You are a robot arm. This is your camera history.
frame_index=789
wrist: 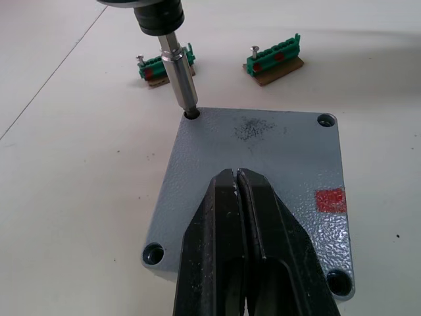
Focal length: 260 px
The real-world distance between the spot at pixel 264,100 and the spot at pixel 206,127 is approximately nine centimetres.
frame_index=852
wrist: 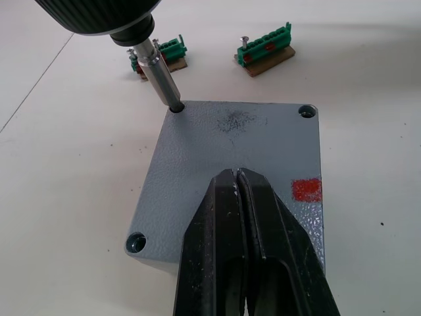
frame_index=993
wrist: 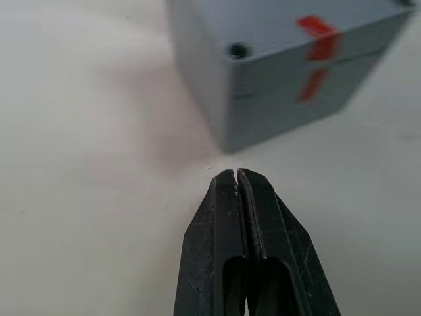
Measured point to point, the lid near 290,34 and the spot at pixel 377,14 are three centimetres apart.
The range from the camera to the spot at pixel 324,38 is eight centimetres.
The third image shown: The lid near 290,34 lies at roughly eight centimetres from the camera.
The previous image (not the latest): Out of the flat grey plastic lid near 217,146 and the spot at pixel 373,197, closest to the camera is the flat grey plastic lid near 217,146.
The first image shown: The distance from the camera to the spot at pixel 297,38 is twenty-one centimetres.
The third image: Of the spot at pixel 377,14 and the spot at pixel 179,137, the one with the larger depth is the spot at pixel 179,137.
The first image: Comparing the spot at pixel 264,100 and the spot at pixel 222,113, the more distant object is the spot at pixel 264,100.
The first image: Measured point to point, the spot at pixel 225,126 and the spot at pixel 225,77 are eleven centimetres apart.
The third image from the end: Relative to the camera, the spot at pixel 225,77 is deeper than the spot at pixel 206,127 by ten centimetres.
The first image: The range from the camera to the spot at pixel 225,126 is twelve centimetres.
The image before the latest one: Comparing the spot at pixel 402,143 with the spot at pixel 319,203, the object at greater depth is the spot at pixel 402,143.
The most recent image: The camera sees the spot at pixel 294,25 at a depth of eight centimetres.
